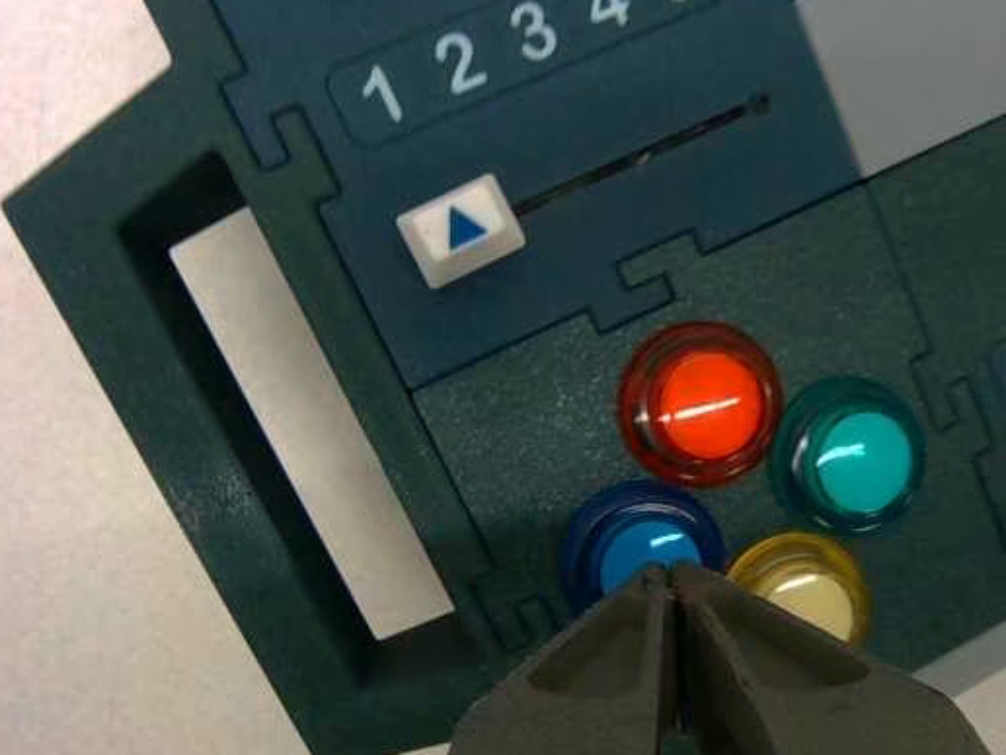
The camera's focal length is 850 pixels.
Operator: After spinning the image a half circle, would the red button at (693,398) lie right or left of centre?
Robot: Left.
Operator: Suppose the image is rotated so its right edge becomes the top edge. Would the blue button at (642,543) be above or below the yellow button at (800,580)?
Robot: Below.
Operator: If you cropped rows off the top of the photo one at a time, which of the teal button at (852,459) or the yellow button at (800,580) would disappear first?
Robot: The teal button.
